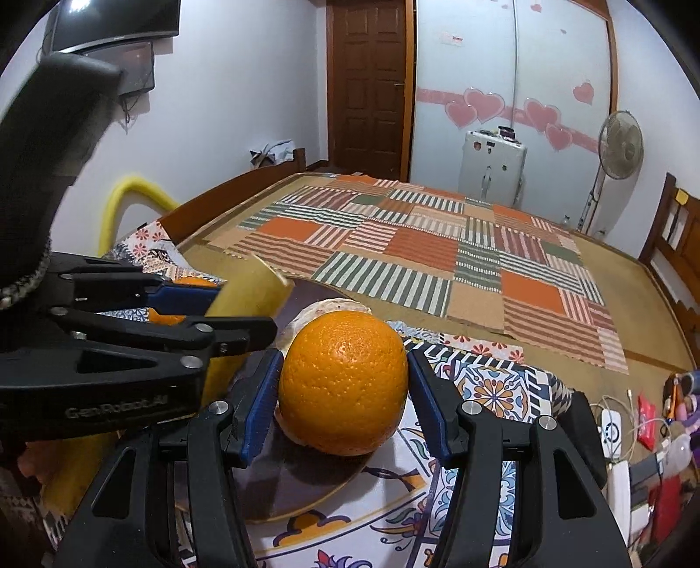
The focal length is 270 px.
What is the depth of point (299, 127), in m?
2.12
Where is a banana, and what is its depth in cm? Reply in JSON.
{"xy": [253, 284], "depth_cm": 13.8}
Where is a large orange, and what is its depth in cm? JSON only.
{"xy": [344, 382], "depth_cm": 9.0}
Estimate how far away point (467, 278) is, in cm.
57.9
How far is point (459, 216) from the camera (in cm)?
85.0
